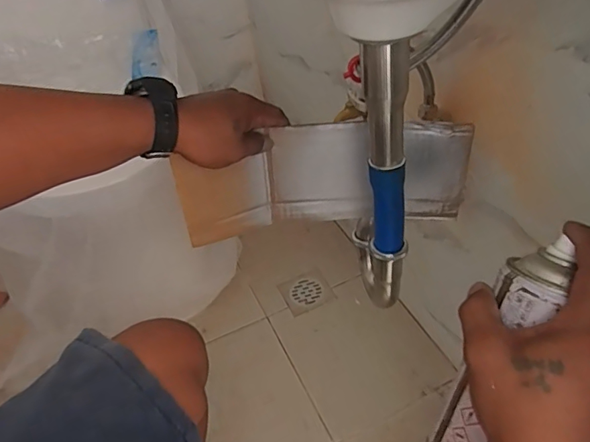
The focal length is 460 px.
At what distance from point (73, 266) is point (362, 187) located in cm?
54.6

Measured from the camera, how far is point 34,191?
0.377 metres

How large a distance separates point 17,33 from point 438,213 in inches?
33.69

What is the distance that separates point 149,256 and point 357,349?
42.7 cm

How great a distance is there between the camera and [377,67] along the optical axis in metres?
0.366

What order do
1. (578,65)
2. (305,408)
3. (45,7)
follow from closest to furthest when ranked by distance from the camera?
(578,65)
(305,408)
(45,7)

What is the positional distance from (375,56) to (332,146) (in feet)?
0.498

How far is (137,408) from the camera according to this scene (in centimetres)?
47.7

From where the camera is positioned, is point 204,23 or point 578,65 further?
point 204,23

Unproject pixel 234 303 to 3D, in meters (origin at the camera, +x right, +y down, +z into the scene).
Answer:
(-0.130, 0.181, 1.004)

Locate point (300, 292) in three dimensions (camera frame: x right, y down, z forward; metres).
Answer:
(0.012, 0.159, 1.008)

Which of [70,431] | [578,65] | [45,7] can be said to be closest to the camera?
[578,65]

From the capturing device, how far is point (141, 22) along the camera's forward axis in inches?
36.10

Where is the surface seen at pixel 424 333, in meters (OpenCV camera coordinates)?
(0.245, 0.214, 0.859)

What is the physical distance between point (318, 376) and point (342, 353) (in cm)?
6.5

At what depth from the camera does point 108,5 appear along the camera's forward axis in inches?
37.03

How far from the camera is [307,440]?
761mm

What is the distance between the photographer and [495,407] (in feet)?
0.842

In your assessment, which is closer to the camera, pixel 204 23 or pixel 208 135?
pixel 208 135

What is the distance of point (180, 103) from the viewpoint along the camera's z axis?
0.429m

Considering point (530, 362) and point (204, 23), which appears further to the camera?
point (204, 23)

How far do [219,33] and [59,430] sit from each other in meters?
1.016

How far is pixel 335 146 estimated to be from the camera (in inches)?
19.73
